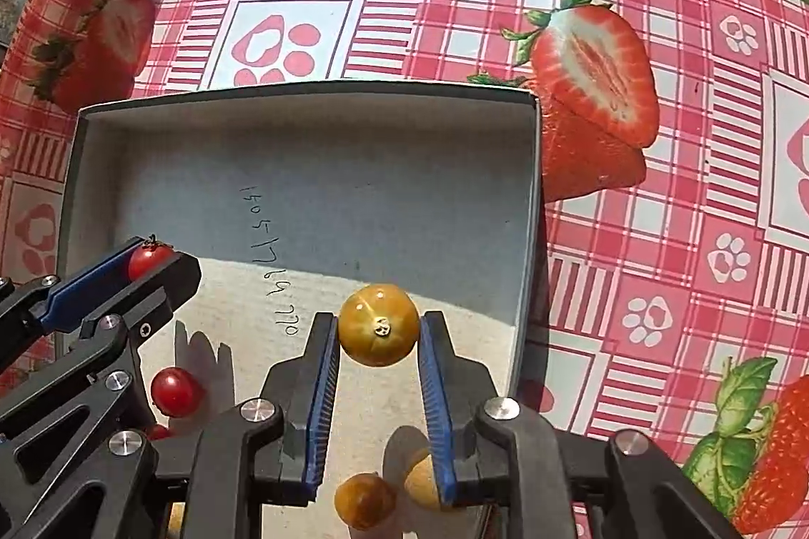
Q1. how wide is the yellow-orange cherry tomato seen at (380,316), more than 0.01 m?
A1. Yes

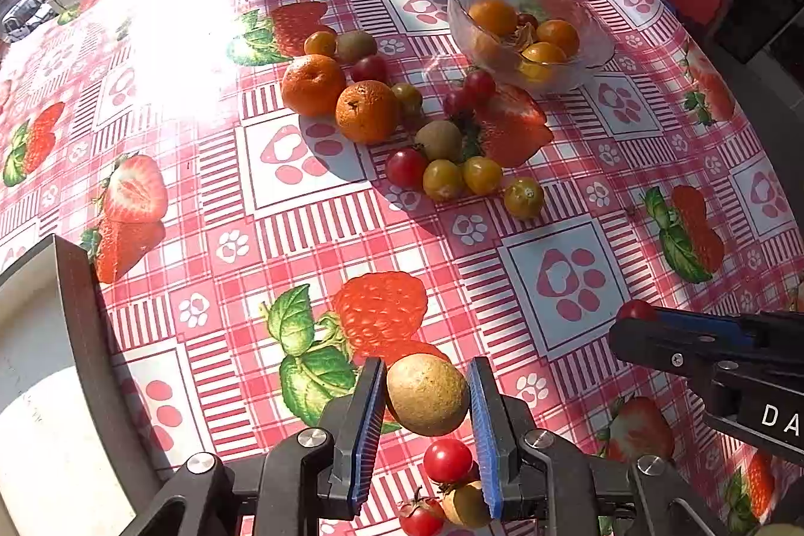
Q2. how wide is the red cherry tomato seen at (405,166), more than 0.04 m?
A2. No

